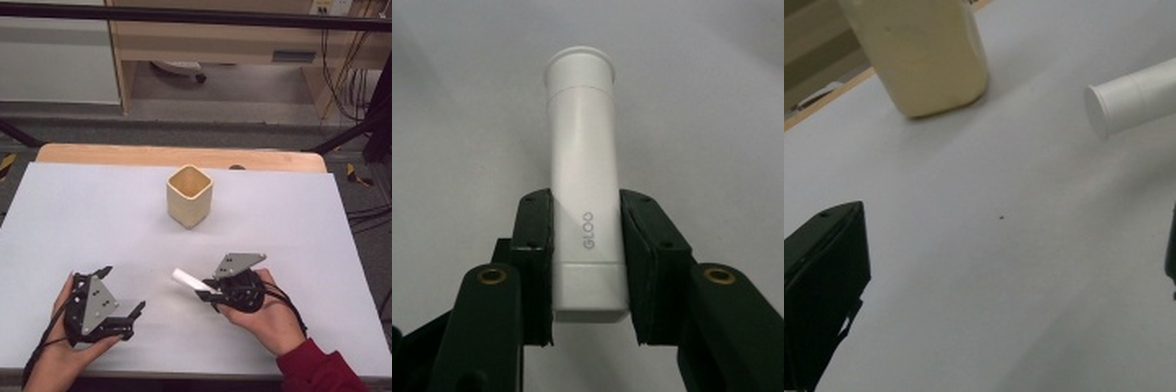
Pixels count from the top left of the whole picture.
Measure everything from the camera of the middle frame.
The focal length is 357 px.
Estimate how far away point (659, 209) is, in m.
0.084
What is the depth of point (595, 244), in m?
0.078
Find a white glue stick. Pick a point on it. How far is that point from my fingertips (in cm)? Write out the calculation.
Where the fingertips would meet: pixel (582, 216), depth ~ 11.2 cm
White glue stick: pixel (584, 164), depth ~ 8.6 cm
Forward = object depth - fingertip depth = 8.6 - 11.2 = -2.6 cm
Right of the fingertips ~ -0.2 cm
Down from the fingertips ~ -1.4 cm
Distance = sqrt(forward**2 + right**2 + down**2) = sqrt((-2.6)**2 + (-0.2)**2 + (-1.4)**2) = 3.0 cm
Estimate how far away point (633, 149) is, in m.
0.172
